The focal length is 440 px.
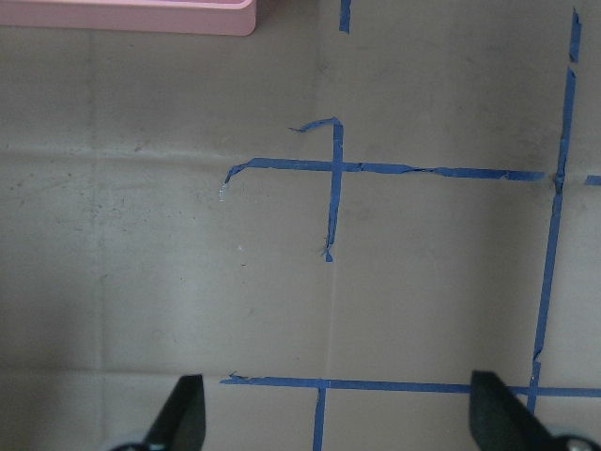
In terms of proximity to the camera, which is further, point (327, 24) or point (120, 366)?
point (120, 366)

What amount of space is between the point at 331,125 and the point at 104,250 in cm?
27.4

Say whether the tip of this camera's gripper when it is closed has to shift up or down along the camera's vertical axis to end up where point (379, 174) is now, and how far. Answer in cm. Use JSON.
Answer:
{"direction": "up", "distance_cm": 11.2}

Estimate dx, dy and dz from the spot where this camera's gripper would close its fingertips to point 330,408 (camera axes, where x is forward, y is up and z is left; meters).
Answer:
(0.334, -0.149, -0.019)

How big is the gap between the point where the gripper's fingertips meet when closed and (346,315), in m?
0.325

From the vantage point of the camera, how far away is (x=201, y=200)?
461mm

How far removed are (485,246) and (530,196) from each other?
0.232ft

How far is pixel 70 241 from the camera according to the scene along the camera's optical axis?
1.524 ft

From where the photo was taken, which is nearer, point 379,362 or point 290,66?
point 290,66

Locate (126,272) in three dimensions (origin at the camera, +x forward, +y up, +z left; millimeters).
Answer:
(470, -51, 189)

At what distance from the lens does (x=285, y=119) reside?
1.484ft

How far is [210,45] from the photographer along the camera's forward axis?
44.1cm

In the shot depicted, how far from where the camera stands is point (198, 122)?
1.480ft

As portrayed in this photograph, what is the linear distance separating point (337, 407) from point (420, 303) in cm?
15.0

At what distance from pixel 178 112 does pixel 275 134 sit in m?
0.102

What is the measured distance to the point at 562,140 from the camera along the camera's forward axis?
46.0 cm

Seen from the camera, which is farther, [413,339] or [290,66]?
[413,339]

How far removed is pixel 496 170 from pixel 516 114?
0.061m

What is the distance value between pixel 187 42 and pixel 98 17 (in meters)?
0.084

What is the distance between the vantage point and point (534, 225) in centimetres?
47.1

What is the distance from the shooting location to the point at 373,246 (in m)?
0.471

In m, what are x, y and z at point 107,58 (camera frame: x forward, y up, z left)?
(0.441, 0.169, 0.197)

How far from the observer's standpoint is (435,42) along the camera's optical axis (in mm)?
445

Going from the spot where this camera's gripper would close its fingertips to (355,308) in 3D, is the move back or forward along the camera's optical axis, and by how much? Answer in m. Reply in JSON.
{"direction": "forward", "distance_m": 0.319}

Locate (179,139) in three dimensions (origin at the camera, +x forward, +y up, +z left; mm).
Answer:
(453, 89, 127)
